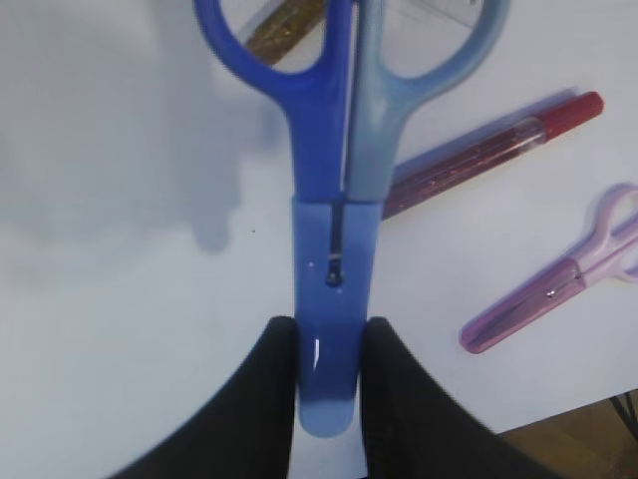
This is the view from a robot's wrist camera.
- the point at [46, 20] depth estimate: 16.8 centimetres.
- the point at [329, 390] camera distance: 11.5 centimetres.
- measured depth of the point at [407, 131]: 21.1 centimetres.
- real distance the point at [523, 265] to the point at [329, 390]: 16.3 centimetres.
